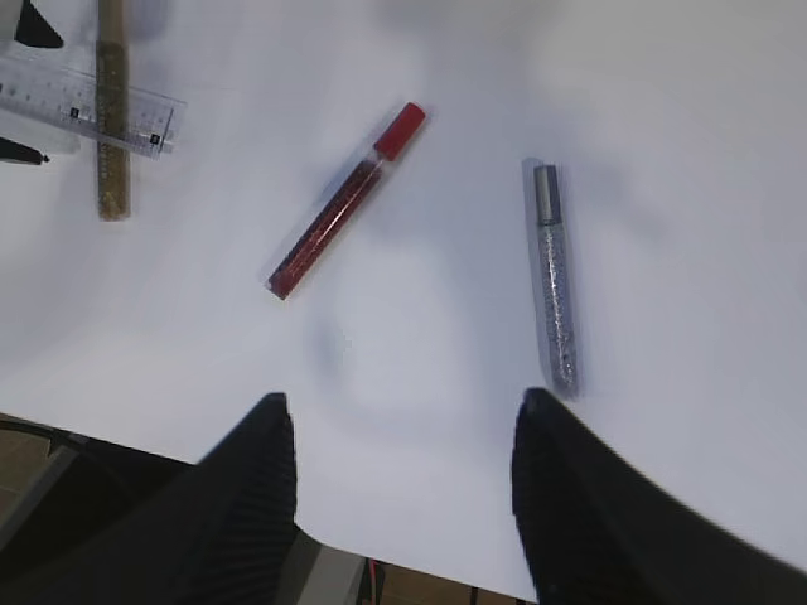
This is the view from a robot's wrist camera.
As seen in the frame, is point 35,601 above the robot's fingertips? No.
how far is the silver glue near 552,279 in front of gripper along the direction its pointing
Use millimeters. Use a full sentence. The forward offset of the silver glue near 552,279 from the gripper's fingertips along the gripper's pointing direction is 207 mm.
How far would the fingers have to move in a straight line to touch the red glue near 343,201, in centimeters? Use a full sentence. Measured from the fingertips, the red glue near 343,201 is 23.2 cm away.
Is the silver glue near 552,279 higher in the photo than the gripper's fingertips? Yes.
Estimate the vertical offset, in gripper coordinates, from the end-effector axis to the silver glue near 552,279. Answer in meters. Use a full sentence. The gripper's vertical error to the silver glue near 552,279, expressed in its own frame, is 0.068 m down.
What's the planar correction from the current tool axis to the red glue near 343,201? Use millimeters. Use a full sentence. To line the gripper up with the red glue near 343,201 in its own frame, it should move 27 mm to the left and 29 mm down.
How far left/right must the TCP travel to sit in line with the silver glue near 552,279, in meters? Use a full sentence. The TCP must translate sideways to align with the silver glue near 552,279, by 0.087 m to the right.
